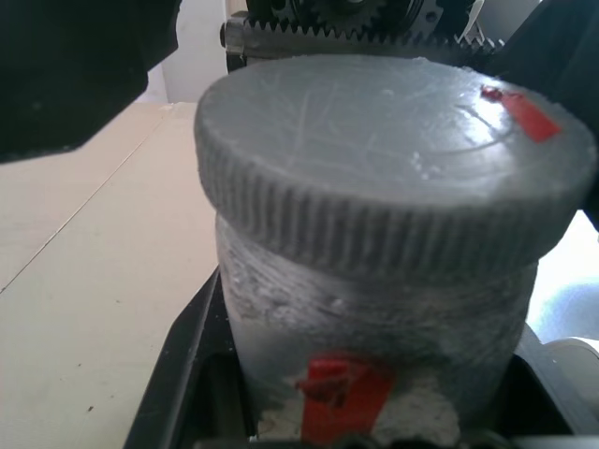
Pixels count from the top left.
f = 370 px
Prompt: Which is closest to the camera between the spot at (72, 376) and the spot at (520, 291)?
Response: The spot at (520, 291).

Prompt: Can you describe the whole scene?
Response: A jar with a ridged grey screw lid is seen up close, with bits of red on its lid and side. Dark gripper parts surround it, including a toothed rack and gear behind the lid. A pale, cream-coloured surface with a thin dark seam is visible to the left.

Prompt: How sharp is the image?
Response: Somewhat soft and grainy

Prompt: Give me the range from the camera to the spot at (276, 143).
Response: About 5.3 centimeters.

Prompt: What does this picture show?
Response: It shows a close-up of a scuffed container with a grey screw-on lid, among the black parts of a gripper.

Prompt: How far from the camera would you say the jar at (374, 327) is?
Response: About 5.5 centimeters.

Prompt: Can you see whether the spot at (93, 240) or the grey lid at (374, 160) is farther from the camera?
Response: The spot at (93, 240).

